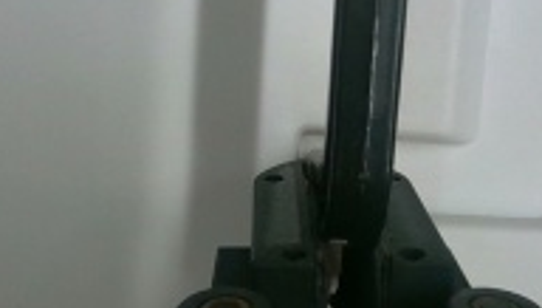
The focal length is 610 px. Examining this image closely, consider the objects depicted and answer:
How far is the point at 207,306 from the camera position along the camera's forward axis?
0.247ft

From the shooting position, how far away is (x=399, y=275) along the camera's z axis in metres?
0.080

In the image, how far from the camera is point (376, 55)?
0.293ft

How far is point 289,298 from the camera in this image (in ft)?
0.265

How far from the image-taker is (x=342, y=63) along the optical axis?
0.298 ft

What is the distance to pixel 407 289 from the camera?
8.0 centimetres
